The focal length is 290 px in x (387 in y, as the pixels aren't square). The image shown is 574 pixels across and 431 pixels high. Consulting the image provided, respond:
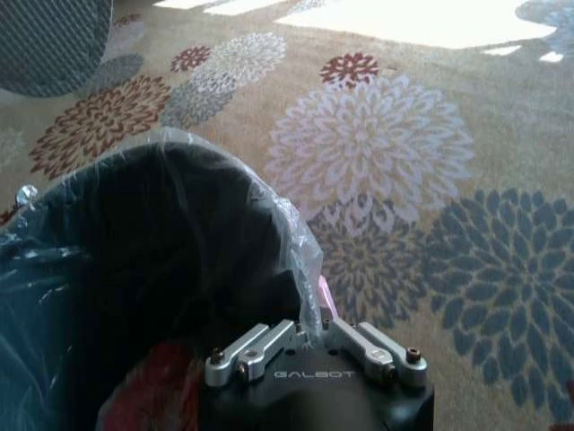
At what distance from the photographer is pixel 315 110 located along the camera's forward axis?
3.191ft

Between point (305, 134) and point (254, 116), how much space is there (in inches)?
8.58

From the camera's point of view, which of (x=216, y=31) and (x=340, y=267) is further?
(x=216, y=31)

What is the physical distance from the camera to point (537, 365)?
46.3 cm

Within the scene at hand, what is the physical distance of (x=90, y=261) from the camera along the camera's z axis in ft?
0.679

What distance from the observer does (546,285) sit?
1.735ft

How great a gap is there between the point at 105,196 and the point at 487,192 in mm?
739

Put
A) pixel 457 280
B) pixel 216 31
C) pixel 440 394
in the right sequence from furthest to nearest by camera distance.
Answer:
pixel 216 31 → pixel 457 280 → pixel 440 394

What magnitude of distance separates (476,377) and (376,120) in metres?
0.590

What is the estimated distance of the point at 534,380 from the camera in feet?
1.485

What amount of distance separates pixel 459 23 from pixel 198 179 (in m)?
1.294

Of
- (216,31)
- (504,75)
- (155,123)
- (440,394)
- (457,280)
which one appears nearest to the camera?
(440,394)

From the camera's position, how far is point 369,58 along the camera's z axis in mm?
1105

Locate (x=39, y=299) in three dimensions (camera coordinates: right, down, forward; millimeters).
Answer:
(-163, 38, 188)

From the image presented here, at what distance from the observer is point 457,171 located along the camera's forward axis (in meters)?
0.717

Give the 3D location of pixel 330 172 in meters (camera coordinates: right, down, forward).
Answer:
(0.106, -0.099, 0.792)

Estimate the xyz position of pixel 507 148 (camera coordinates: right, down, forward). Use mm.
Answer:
(539, -137, 728)

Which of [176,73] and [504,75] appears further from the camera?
[176,73]

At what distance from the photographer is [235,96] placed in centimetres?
112.9

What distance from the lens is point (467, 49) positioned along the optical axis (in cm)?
102.0

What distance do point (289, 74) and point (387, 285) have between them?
0.802m

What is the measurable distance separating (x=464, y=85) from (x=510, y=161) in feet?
0.953

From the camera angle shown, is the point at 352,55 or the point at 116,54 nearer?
the point at 352,55
